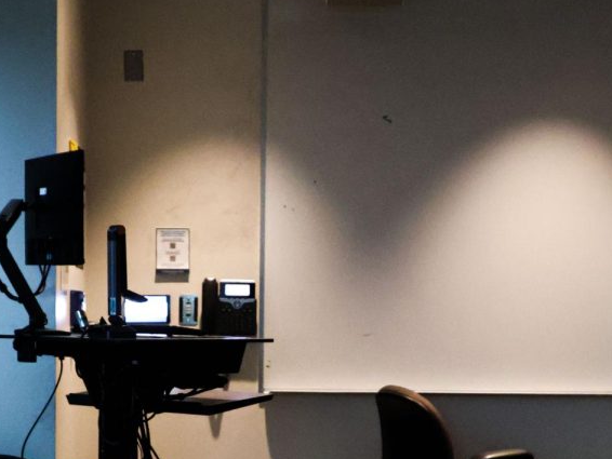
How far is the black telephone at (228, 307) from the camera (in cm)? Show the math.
Edges: (200, 307), (257, 307)
Real size across the view: about 24.9 cm
Apparent size = 257 - 200 = 57 px
Focal length: about 1050 px
Depth = focal length * real size / apparent size = 1050 * 24.9 / 57 = 458.7 cm
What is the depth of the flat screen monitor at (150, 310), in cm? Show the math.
Edges: (123, 310), (170, 310)
Real size across the view: about 20.4 cm
Apparent size = 170 - 123 = 47 px
Depth = focal length * real size / apparent size = 1050 * 20.4 / 47 = 455.7 cm
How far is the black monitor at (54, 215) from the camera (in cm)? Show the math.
Edges: (55, 153), (54, 266)
Real size across the view: about 32.3 cm
Apparent size = sqrt((55 - 54)^2 + (266 - 153)^2) = 113 px
Depth = focal length * real size / apparent size = 1050 * 32.3 / 113 = 300.1 cm
